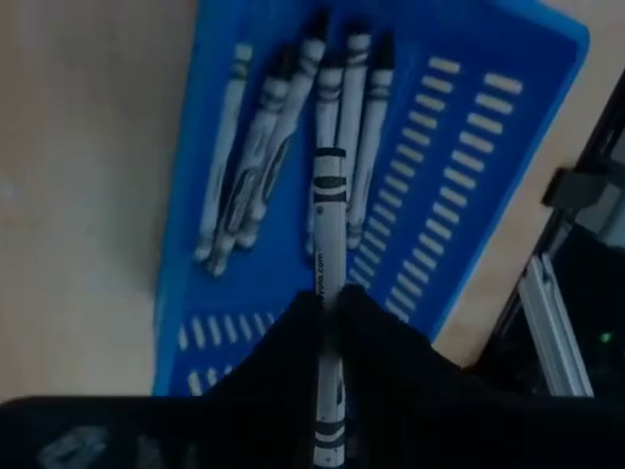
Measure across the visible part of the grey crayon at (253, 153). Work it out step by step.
Physical span ≈ 9.1 cm
Edges: (214, 275), (288, 47)
Span in the image = √((288 − 214)² + (275 − 47)²) = 240 px
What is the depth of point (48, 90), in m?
0.121
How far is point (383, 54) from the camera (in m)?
0.157
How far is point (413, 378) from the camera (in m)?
0.063
